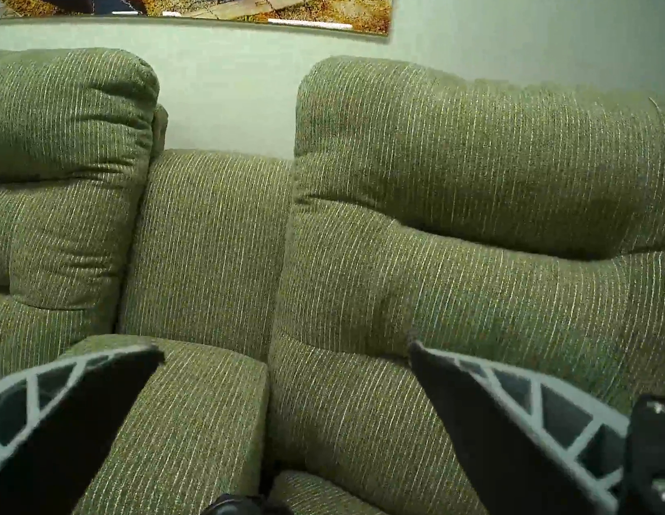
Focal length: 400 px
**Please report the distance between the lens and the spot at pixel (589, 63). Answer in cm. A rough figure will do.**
94 centimetres

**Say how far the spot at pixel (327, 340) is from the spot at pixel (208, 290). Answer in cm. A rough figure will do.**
25 centimetres

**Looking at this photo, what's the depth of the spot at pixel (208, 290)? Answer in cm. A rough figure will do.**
70 centimetres

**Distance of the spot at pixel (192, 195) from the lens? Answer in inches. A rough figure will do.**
28 inches

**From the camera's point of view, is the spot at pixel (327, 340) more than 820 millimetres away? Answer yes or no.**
no

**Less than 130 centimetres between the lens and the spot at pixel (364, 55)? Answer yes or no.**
yes

